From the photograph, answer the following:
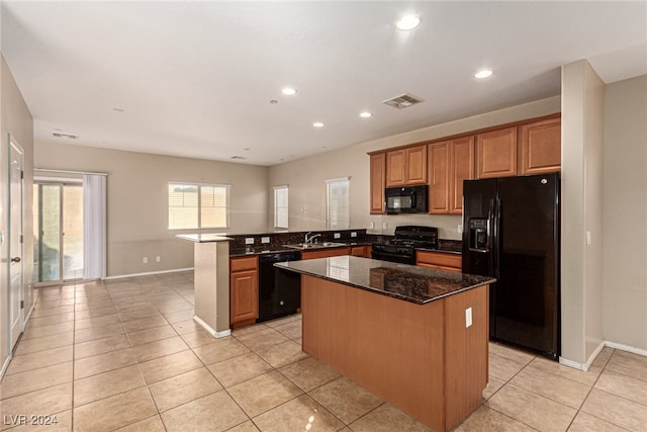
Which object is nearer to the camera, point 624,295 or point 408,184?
point 624,295

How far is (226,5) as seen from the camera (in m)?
1.98

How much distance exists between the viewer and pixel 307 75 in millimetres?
3006

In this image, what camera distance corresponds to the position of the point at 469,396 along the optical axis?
2094mm

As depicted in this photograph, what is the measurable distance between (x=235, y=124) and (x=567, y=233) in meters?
4.27

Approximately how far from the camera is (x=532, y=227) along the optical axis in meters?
2.99

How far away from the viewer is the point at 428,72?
115 inches

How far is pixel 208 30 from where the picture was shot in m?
2.26

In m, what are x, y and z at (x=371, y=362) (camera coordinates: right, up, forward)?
(0.36, -1.10, 2.34)

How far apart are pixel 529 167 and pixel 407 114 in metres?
1.61

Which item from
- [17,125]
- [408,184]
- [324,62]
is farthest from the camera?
[408,184]

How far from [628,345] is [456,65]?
3.22m

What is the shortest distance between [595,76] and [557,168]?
2.90 feet

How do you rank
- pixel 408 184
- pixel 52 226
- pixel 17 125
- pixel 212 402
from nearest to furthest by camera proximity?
pixel 212 402
pixel 17 125
pixel 408 184
pixel 52 226

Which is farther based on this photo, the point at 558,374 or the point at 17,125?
the point at 17,125

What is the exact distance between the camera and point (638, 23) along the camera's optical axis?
218cm

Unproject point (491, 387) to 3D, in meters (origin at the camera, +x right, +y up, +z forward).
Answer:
(1.32, -1.34, 2.45)

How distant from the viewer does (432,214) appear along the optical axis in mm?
4793

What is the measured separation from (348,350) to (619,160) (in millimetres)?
3258

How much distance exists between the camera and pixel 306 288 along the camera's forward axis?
295 centimetres

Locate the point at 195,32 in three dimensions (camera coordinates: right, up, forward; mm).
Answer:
(-933, 1336, 2285)

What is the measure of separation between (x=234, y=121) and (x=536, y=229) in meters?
3.96

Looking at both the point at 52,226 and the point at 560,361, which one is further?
the point at 52,226
